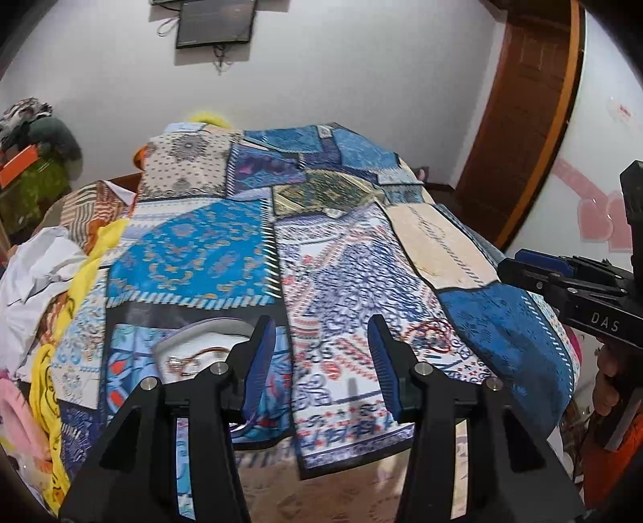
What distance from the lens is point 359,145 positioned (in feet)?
2.432

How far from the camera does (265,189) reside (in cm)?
47.1

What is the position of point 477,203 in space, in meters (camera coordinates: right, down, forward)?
(1.317, -0.474, 1.763)

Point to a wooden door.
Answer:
(522,100)

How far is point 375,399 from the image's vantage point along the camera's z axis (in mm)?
157

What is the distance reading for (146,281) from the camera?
22.5 cm

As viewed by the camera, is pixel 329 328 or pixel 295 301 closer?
pixel 329 328

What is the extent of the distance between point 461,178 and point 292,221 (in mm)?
2184

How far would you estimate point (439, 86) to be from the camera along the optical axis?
4.425ft

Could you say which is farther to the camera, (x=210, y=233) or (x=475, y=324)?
(x=210, y=233)

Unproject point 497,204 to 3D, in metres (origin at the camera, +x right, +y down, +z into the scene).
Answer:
(1.354, -0.419, 1.526)

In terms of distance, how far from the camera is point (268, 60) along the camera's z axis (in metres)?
1.002

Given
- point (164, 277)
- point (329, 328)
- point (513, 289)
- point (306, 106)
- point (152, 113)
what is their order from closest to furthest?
1. point (329, 328)
2. point (164, 277)
3. point (513, 289)
4. point (152, 113)
5. point (306, 106)

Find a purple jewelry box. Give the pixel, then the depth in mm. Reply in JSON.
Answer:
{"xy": [186, 338], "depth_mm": 184}

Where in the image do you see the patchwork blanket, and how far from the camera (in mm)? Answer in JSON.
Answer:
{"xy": [200, 253], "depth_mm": 287}

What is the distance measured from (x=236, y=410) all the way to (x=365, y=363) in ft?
0.463

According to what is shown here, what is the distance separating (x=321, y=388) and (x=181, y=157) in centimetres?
56.8

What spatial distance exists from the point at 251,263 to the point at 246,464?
0.218m

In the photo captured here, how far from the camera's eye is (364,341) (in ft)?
0.652

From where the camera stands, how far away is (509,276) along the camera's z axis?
0.454 ft
